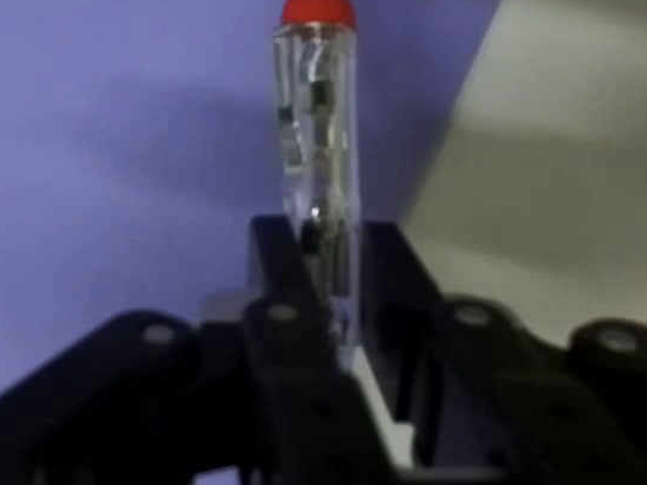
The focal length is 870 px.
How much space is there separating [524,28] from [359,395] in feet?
0.625

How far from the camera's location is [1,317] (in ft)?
0.829

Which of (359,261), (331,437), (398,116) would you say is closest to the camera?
(331,437)

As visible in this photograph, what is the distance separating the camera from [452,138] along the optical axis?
26.9 cm

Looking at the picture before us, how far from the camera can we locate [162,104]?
25.1cm

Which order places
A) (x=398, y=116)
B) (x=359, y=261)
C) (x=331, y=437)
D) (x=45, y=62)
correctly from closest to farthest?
(x=331, y=437)
(x=359, y=261)
(x=45, y=62)
(x=398, y=116)

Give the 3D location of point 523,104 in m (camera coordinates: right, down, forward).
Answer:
(0.058, -0.042, 0.272)

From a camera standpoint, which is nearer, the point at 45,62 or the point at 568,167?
the point at 45,62

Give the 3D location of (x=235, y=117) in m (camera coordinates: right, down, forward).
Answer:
(-0.026, -0.037, 0.256)

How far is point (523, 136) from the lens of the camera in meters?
0.273

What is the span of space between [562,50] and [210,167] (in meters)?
0.110

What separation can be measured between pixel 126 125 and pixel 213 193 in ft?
0.108

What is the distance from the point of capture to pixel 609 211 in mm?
282

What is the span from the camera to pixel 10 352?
255 millimetres

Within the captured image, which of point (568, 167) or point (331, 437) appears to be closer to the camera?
point (331, 437)

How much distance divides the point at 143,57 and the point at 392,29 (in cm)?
7.4

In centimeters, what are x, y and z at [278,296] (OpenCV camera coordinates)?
(-0.7, 0.8, 13.6)

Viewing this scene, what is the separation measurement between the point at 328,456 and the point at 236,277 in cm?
17.3

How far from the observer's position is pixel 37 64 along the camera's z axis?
24.2cm

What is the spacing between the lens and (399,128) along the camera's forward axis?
0.872 feet

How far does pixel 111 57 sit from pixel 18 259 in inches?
2.60

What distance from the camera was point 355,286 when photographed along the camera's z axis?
17.5cm

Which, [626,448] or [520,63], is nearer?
[626,448]
